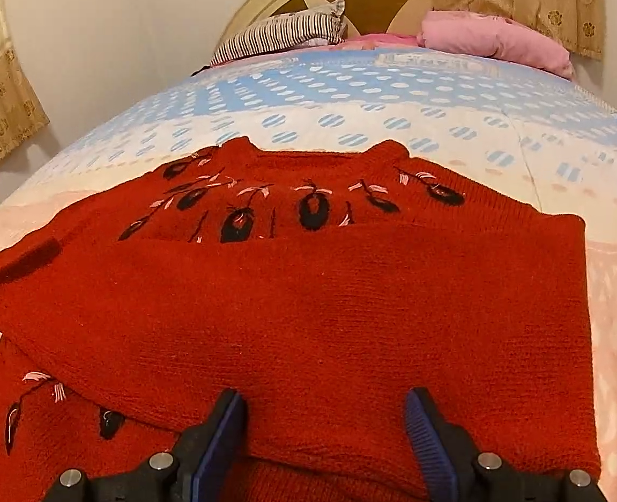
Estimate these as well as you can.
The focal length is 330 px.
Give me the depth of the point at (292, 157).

27.1 centimetres

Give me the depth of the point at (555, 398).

8.7 centimetres

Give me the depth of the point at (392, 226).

17.3 centimetres

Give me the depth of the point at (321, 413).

10.0 centimetres

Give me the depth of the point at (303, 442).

9.2 centimetres

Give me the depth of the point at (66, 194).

38.9 centimetres

